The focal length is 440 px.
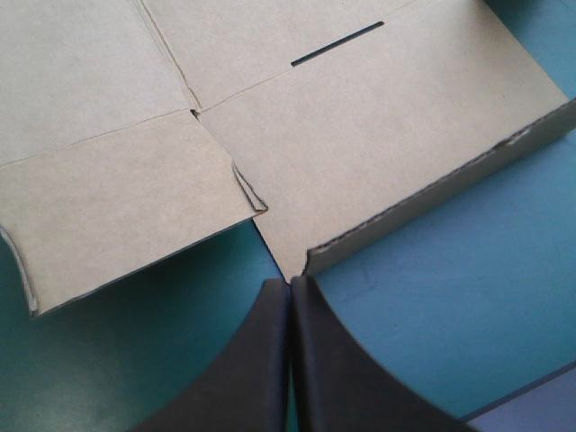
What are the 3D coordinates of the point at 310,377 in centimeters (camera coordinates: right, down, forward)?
(0.4, 3.0, 7.2)

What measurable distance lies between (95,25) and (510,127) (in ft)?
0.727

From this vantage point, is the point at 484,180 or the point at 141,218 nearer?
the point at 141,218

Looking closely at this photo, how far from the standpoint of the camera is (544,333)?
20.6 cm

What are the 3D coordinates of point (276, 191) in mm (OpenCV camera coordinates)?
(-4, -1, 218)

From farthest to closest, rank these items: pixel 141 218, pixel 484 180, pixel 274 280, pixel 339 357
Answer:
1. pixel 484 180
2. pixel 141 218
3. pixel 274 280
4. pixel 339 357

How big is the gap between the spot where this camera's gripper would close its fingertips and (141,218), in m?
0.070

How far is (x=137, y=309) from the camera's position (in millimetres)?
199

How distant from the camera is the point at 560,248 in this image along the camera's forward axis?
0.217 m

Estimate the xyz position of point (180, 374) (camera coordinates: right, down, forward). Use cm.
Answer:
(-4.5, 7.8, 19.3)

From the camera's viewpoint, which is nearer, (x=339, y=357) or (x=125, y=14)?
(x=339, y=357)

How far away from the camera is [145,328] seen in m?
0.197

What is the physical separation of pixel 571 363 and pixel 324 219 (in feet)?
0.420

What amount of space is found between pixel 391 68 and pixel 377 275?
111 mm

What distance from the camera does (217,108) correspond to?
22.8cm

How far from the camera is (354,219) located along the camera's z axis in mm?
216

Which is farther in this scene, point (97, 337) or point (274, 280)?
point (97, 337)

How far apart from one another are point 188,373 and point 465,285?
13.2 cm

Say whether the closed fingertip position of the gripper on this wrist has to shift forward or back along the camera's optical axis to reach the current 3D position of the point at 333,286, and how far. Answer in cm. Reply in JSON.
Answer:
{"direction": "forward", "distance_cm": 8.6}

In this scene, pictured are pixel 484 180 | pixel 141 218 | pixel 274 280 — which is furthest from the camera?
pixel 484 180

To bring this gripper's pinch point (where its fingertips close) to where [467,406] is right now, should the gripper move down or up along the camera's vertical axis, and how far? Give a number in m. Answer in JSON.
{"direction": "down", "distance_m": 0.061}

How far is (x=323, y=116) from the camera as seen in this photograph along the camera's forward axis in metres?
0.230

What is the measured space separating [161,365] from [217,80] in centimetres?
14.0

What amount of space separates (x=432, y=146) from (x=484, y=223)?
4.6 cm

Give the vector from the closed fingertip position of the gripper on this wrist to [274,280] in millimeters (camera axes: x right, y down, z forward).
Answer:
(-4, -9, -5)

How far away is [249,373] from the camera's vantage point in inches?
2.92

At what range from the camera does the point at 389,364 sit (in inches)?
7.81
